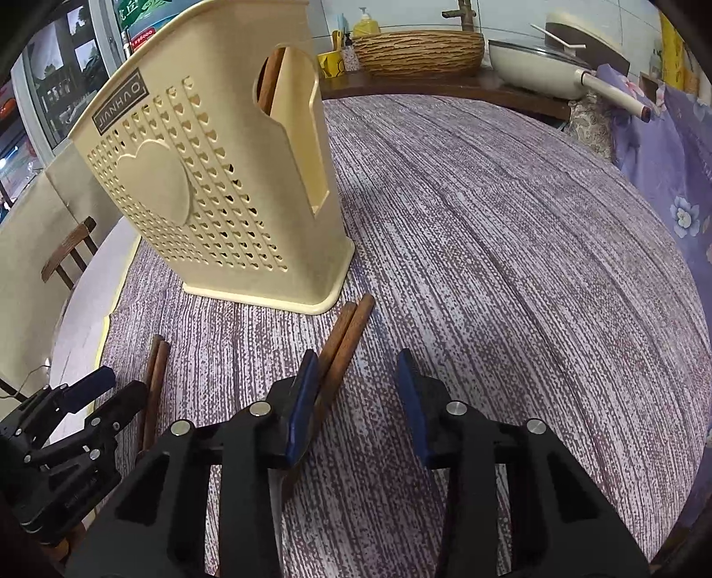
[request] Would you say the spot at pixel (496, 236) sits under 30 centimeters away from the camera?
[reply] yes
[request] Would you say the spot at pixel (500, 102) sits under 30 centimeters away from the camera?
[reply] no
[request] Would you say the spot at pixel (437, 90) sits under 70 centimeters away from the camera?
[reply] yes
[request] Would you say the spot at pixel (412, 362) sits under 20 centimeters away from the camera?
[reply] yes
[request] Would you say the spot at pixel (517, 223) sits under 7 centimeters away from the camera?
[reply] no
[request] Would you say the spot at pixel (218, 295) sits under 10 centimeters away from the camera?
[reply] no
